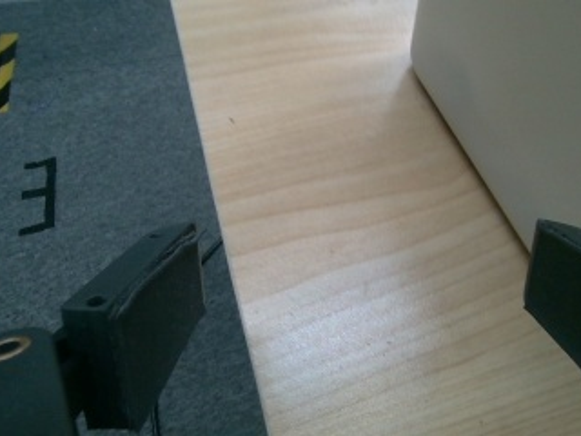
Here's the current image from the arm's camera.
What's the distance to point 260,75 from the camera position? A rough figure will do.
Looks like 20 centimeters.
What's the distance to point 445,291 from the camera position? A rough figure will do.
Looks like 14 centimeters.
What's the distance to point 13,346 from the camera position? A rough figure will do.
Looks like 6 centimeters.
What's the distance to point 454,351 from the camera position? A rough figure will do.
Looks like 13 centimeters.
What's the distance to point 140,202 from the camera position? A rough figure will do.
Looks like 89 centimeters.
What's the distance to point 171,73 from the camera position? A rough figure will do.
Looks like 110 centimeters.
